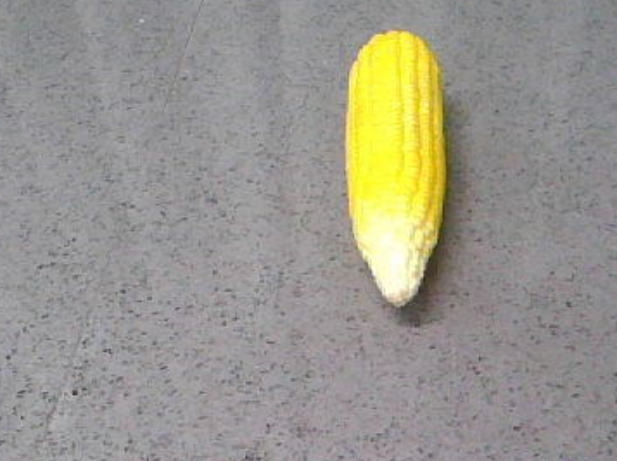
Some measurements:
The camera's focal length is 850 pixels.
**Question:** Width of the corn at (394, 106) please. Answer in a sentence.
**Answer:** I'd estimate 0.045 meters.

